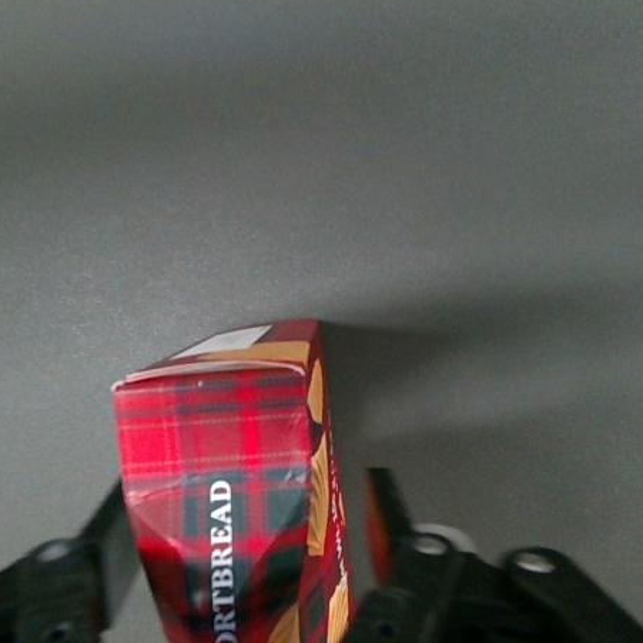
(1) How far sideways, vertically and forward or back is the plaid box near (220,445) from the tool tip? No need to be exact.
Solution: 0 cm left / 3 cm up / 5 cm back
